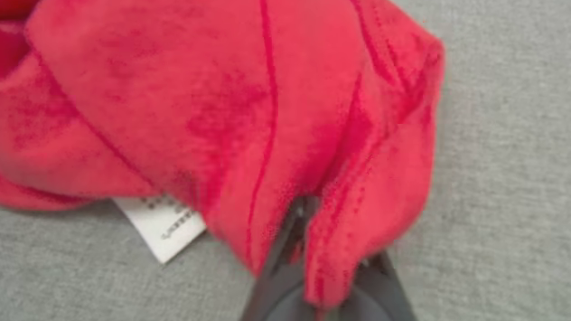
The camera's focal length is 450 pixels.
- Is the point at (498, 164) in front of the point at (238, 238), as seen from the camera?
- Nope
- Now determine: the point at (422, 71) or the red cloth near (164, 45), which is farther from the camera? Tell me briefly.
- Probably the point at (422, 71).
- Is the camera more than 50 millimeters away from the white label near (160, 225)?
- Yep
